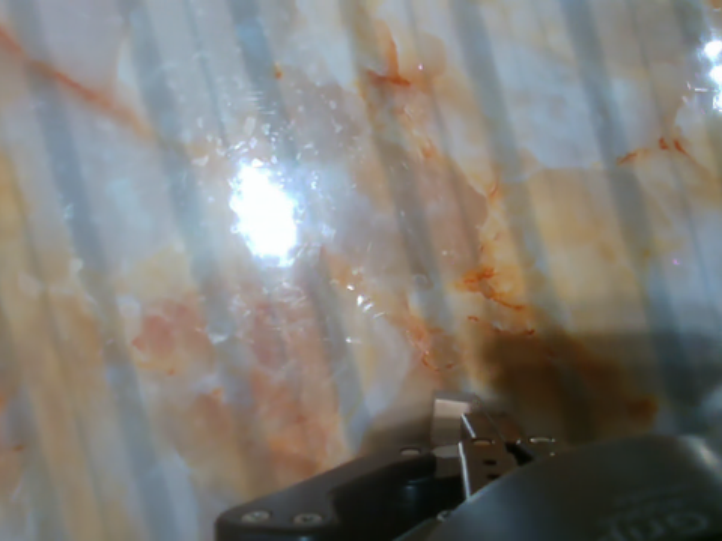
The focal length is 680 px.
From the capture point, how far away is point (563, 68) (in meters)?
0.29

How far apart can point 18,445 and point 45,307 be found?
59mm

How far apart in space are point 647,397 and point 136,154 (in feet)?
0.79

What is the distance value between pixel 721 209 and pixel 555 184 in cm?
7.1

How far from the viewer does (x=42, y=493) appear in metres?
0.29

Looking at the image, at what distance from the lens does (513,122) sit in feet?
0.95

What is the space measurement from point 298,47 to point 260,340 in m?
0.13

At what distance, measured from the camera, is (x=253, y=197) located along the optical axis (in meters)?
0.29

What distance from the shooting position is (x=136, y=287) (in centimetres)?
29.0

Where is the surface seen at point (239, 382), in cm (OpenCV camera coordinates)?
(-5.1, 4.8, 28.9)

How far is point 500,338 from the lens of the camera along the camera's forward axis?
0.29 metres

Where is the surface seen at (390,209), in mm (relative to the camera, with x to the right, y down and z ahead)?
(13, -26, 289)

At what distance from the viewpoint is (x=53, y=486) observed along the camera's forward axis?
289mm

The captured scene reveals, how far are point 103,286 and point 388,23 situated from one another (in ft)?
0.54

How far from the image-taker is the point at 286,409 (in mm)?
289

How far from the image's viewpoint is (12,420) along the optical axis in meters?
0.29

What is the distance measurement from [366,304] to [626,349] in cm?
11.2

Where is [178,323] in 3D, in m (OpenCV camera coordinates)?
(-0.077, 0.023, 0.290)
